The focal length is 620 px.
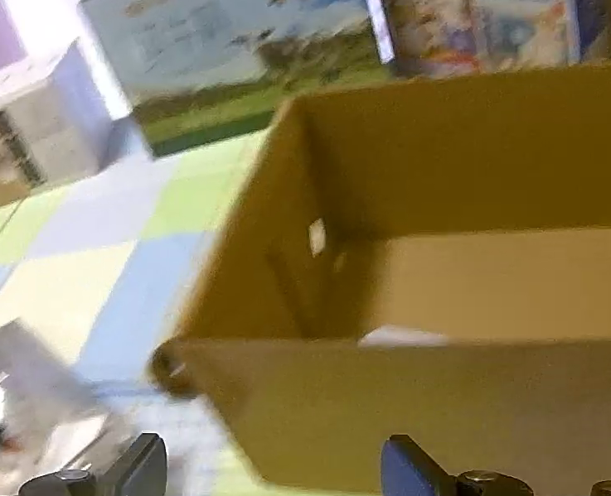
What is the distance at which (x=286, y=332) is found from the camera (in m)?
0.36

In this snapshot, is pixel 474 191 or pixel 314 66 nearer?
pixel 474 191

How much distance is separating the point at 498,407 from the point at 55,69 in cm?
59.4

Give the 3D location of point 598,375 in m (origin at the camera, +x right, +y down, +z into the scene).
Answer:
(0.108, 0.045, 0.206)

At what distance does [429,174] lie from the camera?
1.371 ft

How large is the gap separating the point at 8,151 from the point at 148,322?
0.34 metres

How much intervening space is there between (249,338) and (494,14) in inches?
16.26

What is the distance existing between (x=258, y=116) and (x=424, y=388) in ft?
1.52

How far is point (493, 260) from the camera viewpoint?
419 mm

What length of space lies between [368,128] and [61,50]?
454 millimetres

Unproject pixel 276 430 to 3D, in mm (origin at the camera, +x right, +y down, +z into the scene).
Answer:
(-13, 85, 283)

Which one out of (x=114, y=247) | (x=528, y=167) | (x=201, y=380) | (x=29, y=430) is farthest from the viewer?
(x=114, y=247)

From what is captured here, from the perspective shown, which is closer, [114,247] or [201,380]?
[201,380]

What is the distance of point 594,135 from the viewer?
0.37m

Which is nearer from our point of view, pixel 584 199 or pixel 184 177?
pixel 584 199

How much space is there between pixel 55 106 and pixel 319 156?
14.21 inches

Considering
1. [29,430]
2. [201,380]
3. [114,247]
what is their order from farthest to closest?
[114,247], [29,430], [201,380]

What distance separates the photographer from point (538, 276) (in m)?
0.40

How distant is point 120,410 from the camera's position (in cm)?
40.6

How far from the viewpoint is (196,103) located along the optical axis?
0.63 m

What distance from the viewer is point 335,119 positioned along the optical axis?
404 mm

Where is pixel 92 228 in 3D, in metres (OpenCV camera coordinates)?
(-0.214, -0.022, 0.602)

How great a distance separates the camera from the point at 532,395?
0.22 metres
